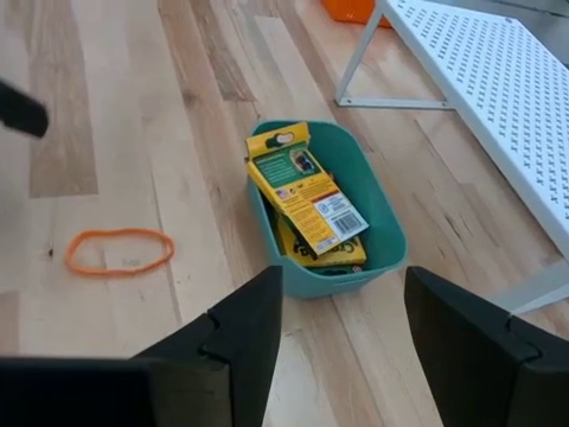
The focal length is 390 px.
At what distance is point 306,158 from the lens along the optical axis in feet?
1.156

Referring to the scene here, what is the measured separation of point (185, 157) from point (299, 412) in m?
0.241

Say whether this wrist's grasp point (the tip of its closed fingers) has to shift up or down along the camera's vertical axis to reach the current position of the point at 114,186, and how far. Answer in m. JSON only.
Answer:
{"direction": "up", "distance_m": 0.041}

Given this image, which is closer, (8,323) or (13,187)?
(8,323)

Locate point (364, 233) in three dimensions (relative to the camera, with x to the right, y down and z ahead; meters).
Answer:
(0.073, 0.018, 0.345)

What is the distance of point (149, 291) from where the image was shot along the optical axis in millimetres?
287

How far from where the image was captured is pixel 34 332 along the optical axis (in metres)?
0.252

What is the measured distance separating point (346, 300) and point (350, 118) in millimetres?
250

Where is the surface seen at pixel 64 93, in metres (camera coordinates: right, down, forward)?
(-0.205, -0.113, 0.374)

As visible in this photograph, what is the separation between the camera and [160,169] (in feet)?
1.159

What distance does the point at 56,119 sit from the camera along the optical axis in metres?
0.354

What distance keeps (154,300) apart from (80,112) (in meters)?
0.200

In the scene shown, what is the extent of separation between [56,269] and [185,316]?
95mm

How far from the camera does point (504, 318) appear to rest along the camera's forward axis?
70 millimetres

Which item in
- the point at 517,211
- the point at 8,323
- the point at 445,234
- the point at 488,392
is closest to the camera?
the point at 488,392

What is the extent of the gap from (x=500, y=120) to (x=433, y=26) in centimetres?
13.5

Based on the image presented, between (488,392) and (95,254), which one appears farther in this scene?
(95,254)

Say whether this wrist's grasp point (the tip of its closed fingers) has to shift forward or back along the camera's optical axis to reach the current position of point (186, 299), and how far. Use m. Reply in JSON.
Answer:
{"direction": "forward", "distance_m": 0.183}

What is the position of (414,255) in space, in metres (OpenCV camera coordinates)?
(0.131, 0.042, 0.379)

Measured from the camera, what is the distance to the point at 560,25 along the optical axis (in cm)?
348.9

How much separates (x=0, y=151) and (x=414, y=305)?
1.150ft

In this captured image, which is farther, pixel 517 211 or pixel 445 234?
pixel 517 211

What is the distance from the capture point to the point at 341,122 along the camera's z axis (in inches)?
18.58

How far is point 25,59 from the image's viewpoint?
1.261ft

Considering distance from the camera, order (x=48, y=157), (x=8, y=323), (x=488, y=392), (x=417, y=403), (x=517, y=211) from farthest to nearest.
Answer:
(x=517, y=211)
(x=48, y=157)
(x=417, y=403)
(x=8, y=323)
(x=488, y=392)

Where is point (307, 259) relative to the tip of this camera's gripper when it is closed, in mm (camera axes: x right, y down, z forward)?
(2, 18, 204)

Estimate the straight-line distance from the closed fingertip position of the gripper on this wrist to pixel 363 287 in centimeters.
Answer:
24.3
